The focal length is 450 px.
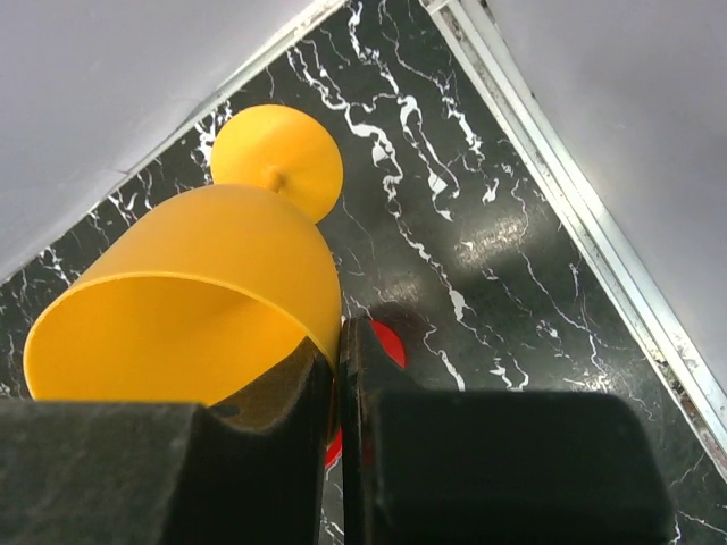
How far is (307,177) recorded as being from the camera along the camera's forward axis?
25.4 centimetres

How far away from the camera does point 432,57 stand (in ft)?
1.32

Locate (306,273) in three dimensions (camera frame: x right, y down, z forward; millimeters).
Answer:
(-16, -1, 123)

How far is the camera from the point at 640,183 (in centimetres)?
28.3

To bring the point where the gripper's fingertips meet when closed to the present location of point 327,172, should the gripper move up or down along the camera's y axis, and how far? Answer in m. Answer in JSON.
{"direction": "up", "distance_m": 0.077}

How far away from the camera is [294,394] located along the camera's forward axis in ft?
0.28

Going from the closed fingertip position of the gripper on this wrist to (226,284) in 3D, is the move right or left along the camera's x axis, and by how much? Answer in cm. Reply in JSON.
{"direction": "left", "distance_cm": 2.3}

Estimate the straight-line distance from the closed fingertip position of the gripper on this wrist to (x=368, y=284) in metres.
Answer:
0.28

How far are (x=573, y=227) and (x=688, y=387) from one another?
0.16m

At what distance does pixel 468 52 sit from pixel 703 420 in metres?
0.36

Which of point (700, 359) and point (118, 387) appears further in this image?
point (700, 359)

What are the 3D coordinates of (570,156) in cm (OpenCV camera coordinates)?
(17.2, -10.1, 37.0)

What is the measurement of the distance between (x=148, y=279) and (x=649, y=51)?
234 mm

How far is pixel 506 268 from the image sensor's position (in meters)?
0.39

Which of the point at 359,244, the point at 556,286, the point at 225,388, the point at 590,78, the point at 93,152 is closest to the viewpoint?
the point at 225,388

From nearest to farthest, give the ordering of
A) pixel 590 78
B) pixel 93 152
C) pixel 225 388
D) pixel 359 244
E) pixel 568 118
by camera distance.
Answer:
1. pixel 225 388
2. pixel 590 78
3. pixel 568 118
4. pixel 359 244
5. pixel 93 152

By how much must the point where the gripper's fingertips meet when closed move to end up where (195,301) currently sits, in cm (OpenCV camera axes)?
(-5.6, -0.7, 2.1)

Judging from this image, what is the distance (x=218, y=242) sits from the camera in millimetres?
111

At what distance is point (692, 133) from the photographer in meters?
0.20

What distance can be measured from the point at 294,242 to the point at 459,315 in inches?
11.68

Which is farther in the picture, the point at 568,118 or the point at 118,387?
the point at 568,118

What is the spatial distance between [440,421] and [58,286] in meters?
0.63

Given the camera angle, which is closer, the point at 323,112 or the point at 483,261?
the point at 483,261

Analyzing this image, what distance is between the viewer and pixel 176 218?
118 millimetres

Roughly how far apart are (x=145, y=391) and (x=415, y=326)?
0.963 feet

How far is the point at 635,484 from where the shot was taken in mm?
30

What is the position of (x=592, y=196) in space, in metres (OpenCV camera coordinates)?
(0.190, -0.066, 0.370)
